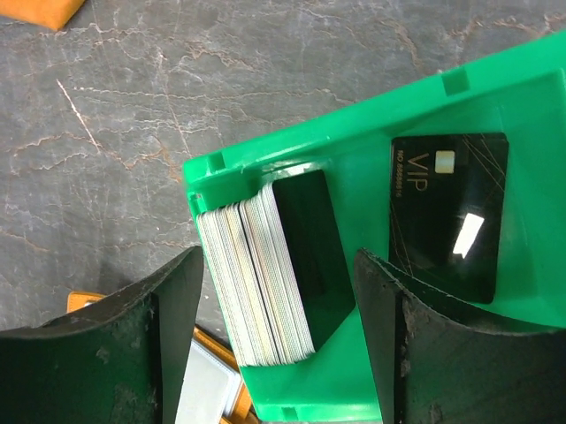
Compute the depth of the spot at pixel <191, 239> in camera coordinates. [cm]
25 centimeters
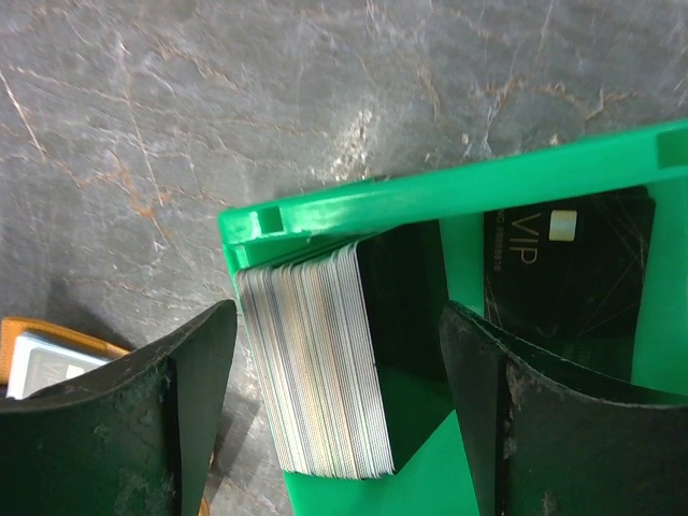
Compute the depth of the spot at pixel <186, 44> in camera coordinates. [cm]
20 centimeters
